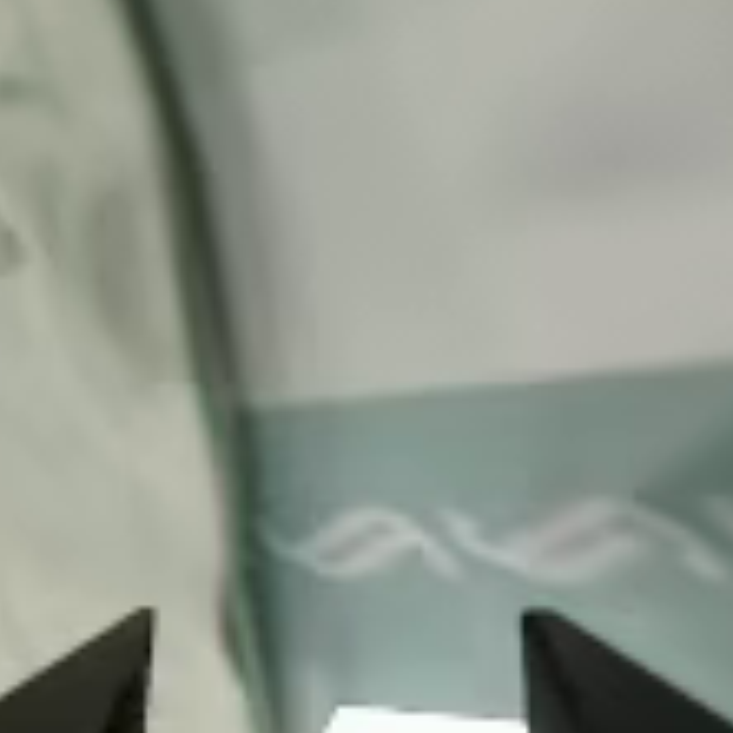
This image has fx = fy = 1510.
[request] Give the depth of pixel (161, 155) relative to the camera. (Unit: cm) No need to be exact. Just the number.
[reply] 20
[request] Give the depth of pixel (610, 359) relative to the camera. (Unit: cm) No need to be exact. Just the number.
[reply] 17
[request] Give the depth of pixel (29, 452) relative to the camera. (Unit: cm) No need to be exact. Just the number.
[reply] 25
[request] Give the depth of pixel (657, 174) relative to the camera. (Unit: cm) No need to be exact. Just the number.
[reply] 16
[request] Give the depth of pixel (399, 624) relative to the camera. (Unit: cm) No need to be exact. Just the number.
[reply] 21
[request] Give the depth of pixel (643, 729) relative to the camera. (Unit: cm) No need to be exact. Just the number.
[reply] 16
